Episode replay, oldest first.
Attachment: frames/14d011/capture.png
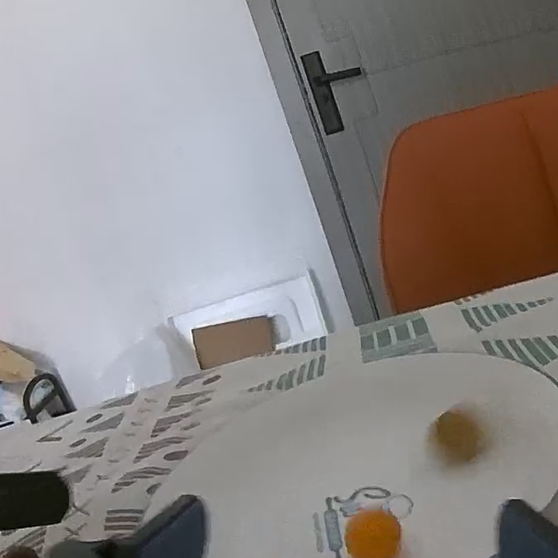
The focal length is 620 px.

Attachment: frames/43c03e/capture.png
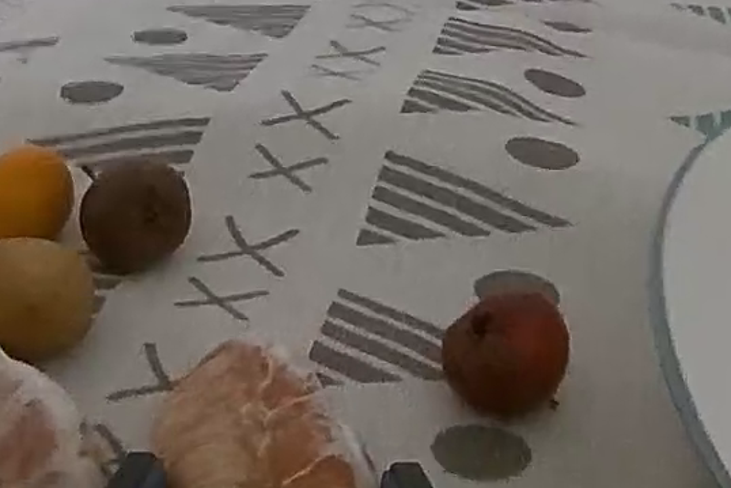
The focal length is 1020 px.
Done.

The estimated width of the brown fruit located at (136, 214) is 2.6 cm.
